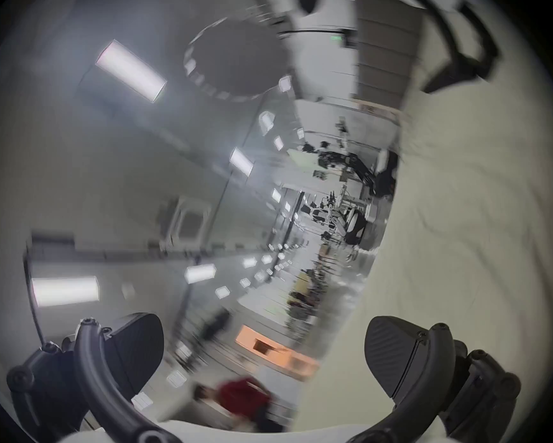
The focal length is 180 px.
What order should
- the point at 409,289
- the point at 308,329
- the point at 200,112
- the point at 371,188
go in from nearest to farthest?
the point at 409,289
the point at 371,188
the point at 200,112
the point at 308,329

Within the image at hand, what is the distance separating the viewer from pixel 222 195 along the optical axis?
737.7 cm

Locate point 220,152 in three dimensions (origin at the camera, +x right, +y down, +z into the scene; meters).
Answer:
(-2.133, -2.661, 6.426)

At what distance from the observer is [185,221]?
127.48 inches

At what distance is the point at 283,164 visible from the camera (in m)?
6.694

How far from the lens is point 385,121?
7.429 ft

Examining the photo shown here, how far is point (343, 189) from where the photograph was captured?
376.9 centimetres

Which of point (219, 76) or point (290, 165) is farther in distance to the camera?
point (290, 165)

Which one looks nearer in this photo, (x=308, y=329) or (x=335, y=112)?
(x=335, y=112)

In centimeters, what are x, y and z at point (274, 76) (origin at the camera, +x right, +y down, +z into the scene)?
(0.0, -124.5, 123.2)

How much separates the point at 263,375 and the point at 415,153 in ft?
9.974

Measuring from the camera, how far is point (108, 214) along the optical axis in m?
3.133

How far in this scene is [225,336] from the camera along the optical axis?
7.102 m

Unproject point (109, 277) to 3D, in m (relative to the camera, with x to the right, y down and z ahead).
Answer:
(-4.575, 1.491, 3.393)

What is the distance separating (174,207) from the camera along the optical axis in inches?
117.83

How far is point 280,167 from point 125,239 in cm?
576.1

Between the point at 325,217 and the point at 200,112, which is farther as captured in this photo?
the point at 200,112

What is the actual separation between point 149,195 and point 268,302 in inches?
250.76

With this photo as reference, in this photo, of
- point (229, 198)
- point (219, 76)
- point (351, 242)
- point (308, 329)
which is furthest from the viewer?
point (229, 198)

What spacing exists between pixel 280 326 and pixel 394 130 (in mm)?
7255

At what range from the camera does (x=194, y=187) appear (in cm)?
579.2

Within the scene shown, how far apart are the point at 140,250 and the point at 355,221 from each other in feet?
19.154

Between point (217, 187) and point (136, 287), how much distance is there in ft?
15.730
